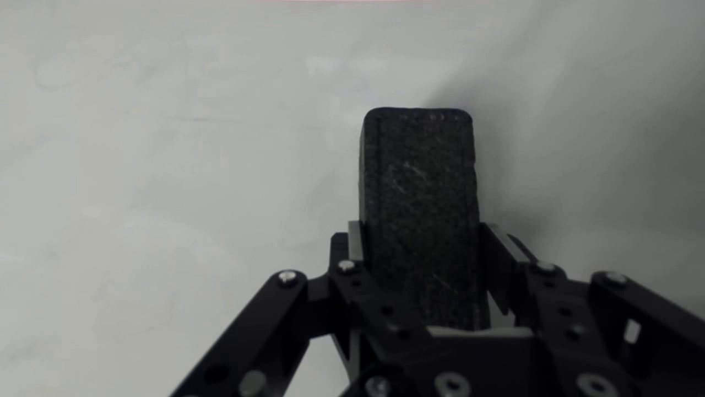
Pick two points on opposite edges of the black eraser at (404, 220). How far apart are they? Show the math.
Physical size ~ 4.9 cm
Endpoints: (362, 224), (479, 214)
Size in the image = sqrt((479 - 362)**2 + (224 - 214)**2) = 117 px
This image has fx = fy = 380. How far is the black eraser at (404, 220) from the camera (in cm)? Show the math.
Distance from the camera = focal length * physical size / size in the image = 380 * 4.9 / 117 = 15.9 cm
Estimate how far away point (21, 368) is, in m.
0.185
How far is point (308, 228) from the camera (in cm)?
20.8
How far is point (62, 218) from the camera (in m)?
0.227
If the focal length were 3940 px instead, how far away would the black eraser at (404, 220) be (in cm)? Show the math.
Distance from the camera = focal length * physical size / size in the image = 3940 * 4.9 / 117 = 165.0 cm
